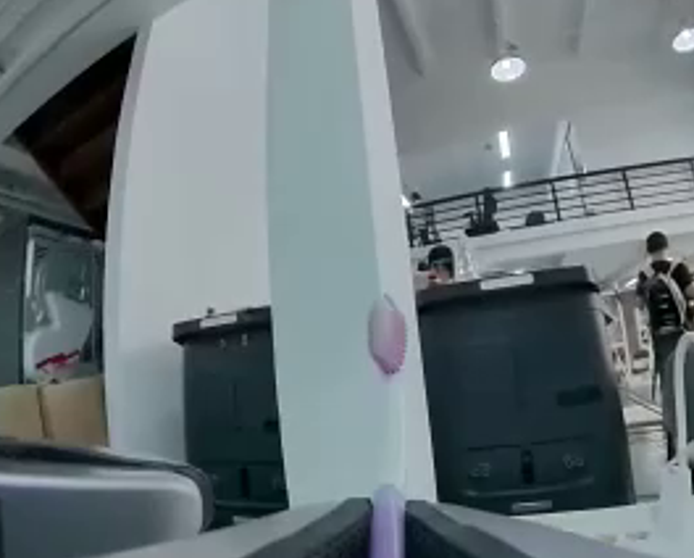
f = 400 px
From the camera, how far is pixel [211, 338]?
about 113.6cm
I want the one farther from the camera, pixel [272, 527] or pixel [319, 214].
pixel [319, 214]
How far apart are pixel [148, 314] and pixel [211, 338] in real space, point to point?
about 34.1cm
Taking pixel [521, 467] as the reference, how far behind it is pixel [190, 156] in depth?
about 76.2cm
is pixel [148, 314] further away than 70cm from cam
Reply YES or NO.
YES
Camera distance of pixel [411, 164]?
about 729.2cm
